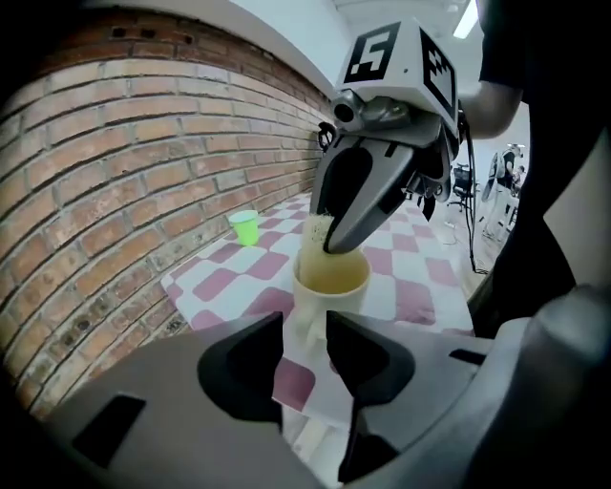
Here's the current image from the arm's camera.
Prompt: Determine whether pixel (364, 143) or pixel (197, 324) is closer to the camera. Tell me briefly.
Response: Pixel (364, 143) is closer to the camera.

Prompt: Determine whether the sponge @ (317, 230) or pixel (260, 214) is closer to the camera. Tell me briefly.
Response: The sponge @ (317, 230) is closer to the camera.

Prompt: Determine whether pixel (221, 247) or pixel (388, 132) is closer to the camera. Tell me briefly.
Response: Pixel (388, 132) is closer to the camera.

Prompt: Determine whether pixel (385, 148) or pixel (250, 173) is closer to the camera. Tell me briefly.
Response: Pixel (385, 148) is closer to the camera.

